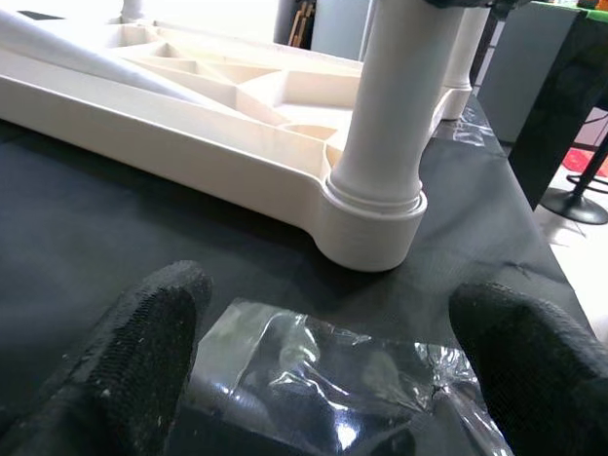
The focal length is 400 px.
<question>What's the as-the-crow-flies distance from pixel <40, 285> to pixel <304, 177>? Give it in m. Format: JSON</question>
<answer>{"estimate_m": 0.135}</answer>
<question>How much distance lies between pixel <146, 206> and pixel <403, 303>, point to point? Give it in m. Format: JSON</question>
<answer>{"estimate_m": 0.158}</answer>
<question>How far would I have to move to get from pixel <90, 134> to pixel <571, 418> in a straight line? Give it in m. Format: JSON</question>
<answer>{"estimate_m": 0.298}</answer>
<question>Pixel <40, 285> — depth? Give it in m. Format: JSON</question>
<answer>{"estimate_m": 0.176}</answer>
